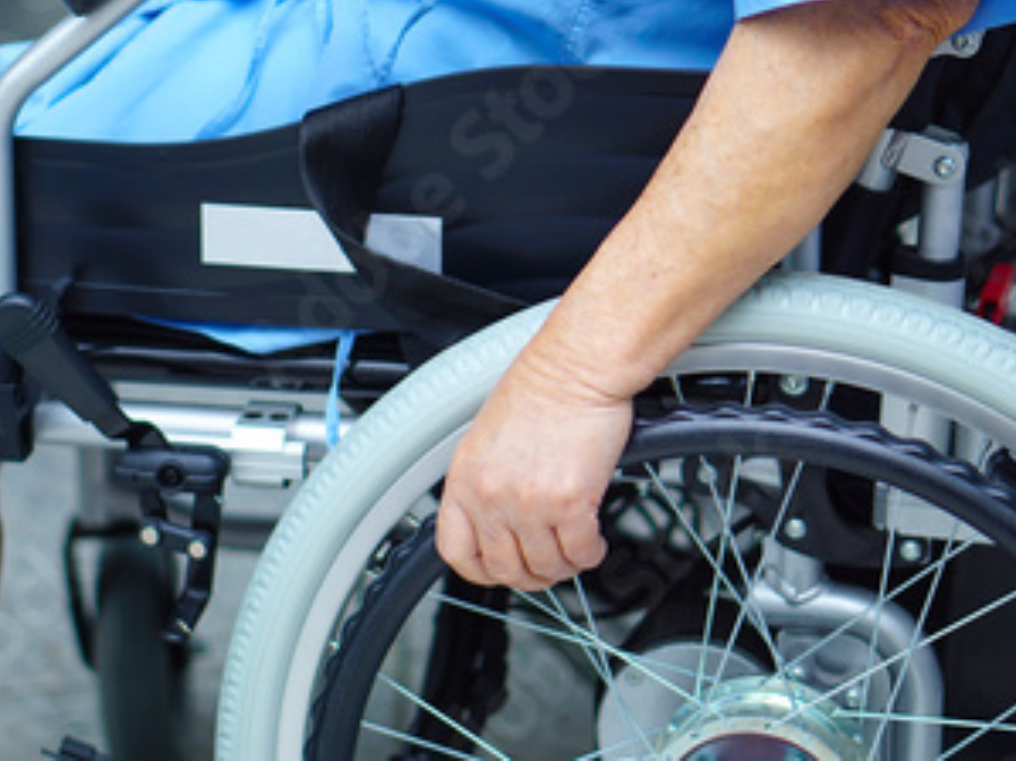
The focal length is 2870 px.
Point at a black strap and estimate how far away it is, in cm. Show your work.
Location: (351, 205)
Endpoints: (321, 110), (453, 341)
Span in the image = √((453 − 321)² + (341 − 110)²) = 266 px
Real span ≈ 14.0 cm
Distance from the camera = focal length × real span ÷ span in the image = 2870 × 14.0 ÷ 266 = 151.1 cm
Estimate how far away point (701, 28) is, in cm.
154.1
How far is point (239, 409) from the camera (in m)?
1.576
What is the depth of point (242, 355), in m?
1.586
